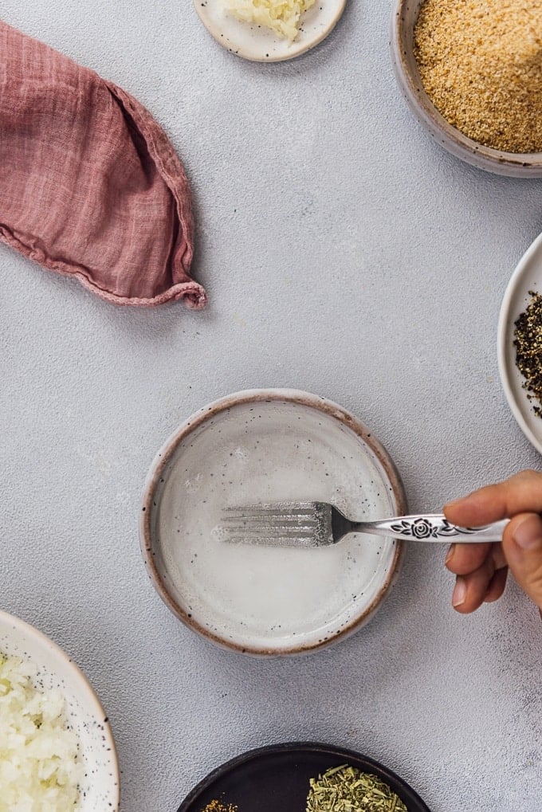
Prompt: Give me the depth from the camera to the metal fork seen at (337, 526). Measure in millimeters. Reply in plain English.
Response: The image puts the metal fork seen at (337, 526) at a depth of 599 millimeters.

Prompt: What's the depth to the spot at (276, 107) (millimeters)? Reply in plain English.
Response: The z-distance from the camera to the spot at (276, 107) is 629 millimeters.

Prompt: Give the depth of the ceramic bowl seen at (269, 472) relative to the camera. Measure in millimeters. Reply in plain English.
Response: The camera is separated from the ceramic bowl seen at (269, 472) by 622 millimeters.

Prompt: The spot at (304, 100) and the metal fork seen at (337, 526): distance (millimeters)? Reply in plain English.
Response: The metal fork seen at (337, 526) lies at a distance from the spot at (304, 100) of about 236 millimeters.

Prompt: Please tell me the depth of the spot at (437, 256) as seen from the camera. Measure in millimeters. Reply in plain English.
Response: The z-distance from the camera to the spot at (437, 256) is 631 millimeters.

